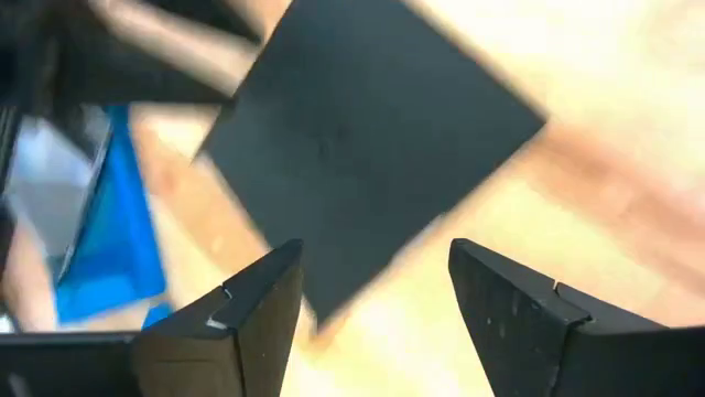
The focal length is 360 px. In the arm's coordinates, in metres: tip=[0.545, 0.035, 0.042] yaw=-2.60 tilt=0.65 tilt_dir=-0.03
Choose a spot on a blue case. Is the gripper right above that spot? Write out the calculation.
Blue case: pixel (114, 276)
Where the gripper would land: (435, 242)
Error right in the image ≈ -0.236 m
Error up in the image ≈ -0.043 m
Image right, in the arm's axes = (cos(yaw), sin(yaw)) = (cos(-2.60), sin(-2.60)) = (-0.857, -0.516)
Image up, in the arm's axes = (-sin(yaw), cos(yaw)) = (0.516, -0.857)
Move = error right * image right + error up * image up = -0.236 * (-0.857, -0.516) + (-0.043) * (0.516, -0.857) = (0.180, 0.159) m
Target = tip + move = (0.545, 0.035) + (0.180, 0.159) = (0.725, 0.194) m
Length of the move = sqrt(0.180^2 + 0.159^2) = 0.240 m
Lined up (within 0.02 m)? 0.240 >= 0.02, so no
